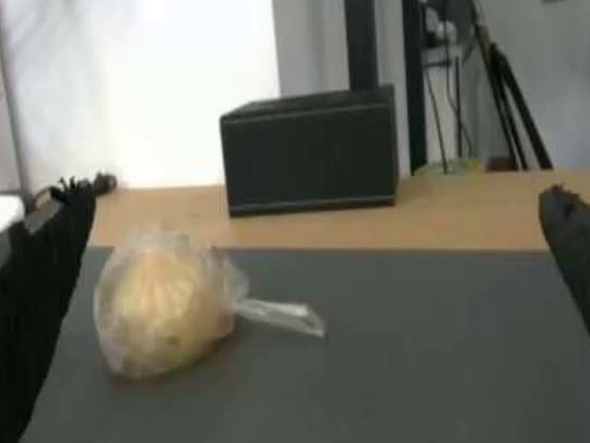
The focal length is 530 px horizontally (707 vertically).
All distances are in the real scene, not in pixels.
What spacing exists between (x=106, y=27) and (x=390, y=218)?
0.552 meters

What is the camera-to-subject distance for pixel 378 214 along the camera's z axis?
0.576m

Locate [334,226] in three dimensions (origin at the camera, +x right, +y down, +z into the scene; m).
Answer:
(0.042, 0.004, 0.565)

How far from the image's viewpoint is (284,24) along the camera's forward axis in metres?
0.781

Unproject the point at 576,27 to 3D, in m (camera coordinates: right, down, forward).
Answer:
(1.337, -0.692, 2.549)

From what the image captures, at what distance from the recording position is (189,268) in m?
0.349

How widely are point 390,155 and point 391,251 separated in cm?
13.5

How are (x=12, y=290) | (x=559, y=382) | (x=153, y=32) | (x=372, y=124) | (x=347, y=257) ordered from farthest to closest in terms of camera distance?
(x=153, y=32)
(x=372, y=124)
(x=347, y=257)
(x=559, y=382)
(x=12, y=290)

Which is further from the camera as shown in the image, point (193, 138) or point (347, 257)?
point (193, 138)

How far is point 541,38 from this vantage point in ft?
8.585

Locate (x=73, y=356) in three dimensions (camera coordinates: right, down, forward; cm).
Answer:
(-16.3, 7.4, 38.4)

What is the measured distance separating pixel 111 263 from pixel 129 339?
4.7 cm

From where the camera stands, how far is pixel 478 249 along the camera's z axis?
44.9cm

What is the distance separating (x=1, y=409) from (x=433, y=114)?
1836 mm

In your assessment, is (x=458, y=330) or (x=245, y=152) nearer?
(x=458, y=330)

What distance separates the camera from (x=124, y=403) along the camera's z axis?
12.85 inches

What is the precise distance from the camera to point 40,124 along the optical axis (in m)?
0.941

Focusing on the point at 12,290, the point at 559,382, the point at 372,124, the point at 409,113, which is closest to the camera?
the point at 12,290

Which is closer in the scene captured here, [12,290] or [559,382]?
[12,290]

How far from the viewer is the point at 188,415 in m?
0.307

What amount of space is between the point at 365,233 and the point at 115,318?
0.898 ft

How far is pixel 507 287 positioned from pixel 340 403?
0.161 meters

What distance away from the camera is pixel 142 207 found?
0.760 m
